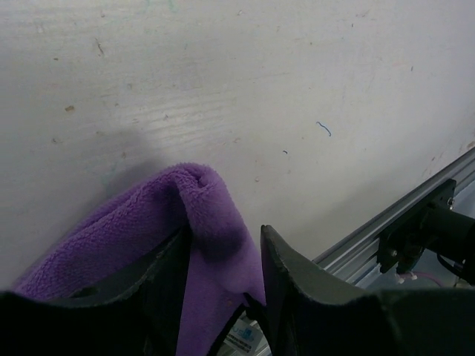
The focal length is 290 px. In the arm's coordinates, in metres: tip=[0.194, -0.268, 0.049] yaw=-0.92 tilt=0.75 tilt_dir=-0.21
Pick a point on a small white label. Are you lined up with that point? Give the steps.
Small white label: at (243, 337)
Where the gripper would land, going straight down: (226, 228)
Error right in the image: about 0.024 m
Error up in the image: about -0.114 m
Image right, in the arm's axes = (cos(yaw), sin(yaw)) = (cos(-0.92), sin(-0.92)) = (0.606, -0.796)
Image up, in the arm's axes = (-sin(yaw), cos(yaw)) = (0.796, 0.606)
Move = error right * image right + error up * image up = 0.024 * (0.606, -0.796) + (-0.114) * (0.796, 0.606) = (-0.076, -0.088) m
Goal = tip + move = (0.194, -0.268) + (-0.076, -0.088) = (0.118, -0.356) m
Distance to move = sqrt((-0.076)^2 + (-0.088)^2) = 0.116 m
Lined up (within 0.02 m)? 0.116 >= 0.02, so no
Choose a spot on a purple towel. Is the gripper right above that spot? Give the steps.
Purple towel: at (188, 193)
Where the gripper would land, going straight down: (226, 228)
Error right in the image: about -0.019 m
Error up in the image: about 0.025 m
Image right, in the arm's axes = (cos(yaw), sin(yaw)) = (cos(-0.92), sin(-0.92)) = (0.606, -0.796)
Image up, in the arm's axes = (-sin(yaw), cos(yaw)) = (0.796, 0.606)
Move = error right * image right + error up * image up = -0.019 * (0.606, -0.796) + 0.025 * (0.796, 0.606) = (0.008, 0.030) m
Goal = tip + move = (0.194, -0.268) + (0.008, 0.030) = (0.202, -0.238) m
Distance to move = sqrt(0.008^2 + 0.030^2) = 0.031 m
Lined up (within 0.02 m)? 0.031 >= 0.02, so no
